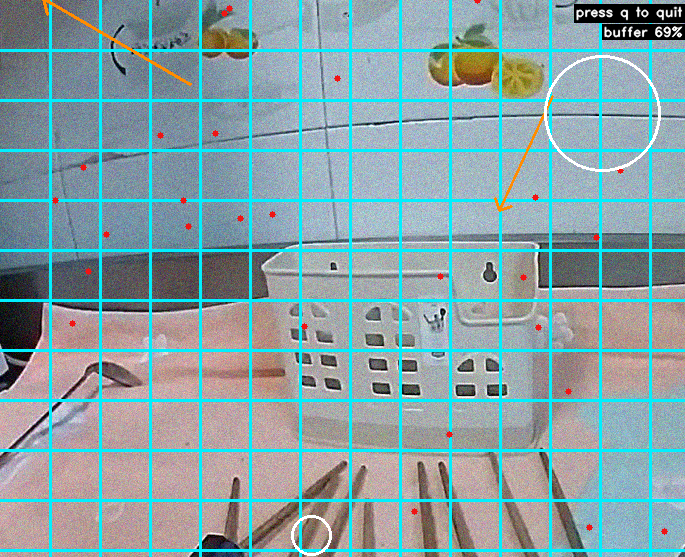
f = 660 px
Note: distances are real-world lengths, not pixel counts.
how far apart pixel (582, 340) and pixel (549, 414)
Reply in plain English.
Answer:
About 3.7 inches apart.
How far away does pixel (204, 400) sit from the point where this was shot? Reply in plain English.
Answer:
Approximately 23.6 inches.
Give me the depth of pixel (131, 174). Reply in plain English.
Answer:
Maybe 26.7 inches.
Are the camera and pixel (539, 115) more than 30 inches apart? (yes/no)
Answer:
no
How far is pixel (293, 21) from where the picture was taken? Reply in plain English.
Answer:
Estimated at 22.7 inches.
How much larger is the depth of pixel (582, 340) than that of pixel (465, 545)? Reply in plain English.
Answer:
Just about 7.4 inches.
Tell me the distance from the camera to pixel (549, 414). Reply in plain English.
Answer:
19.4 inches.
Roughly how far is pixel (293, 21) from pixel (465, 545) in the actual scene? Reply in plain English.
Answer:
I'd say 18.3 inches.
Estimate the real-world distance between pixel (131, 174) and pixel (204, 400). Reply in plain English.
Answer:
~10.1 inches
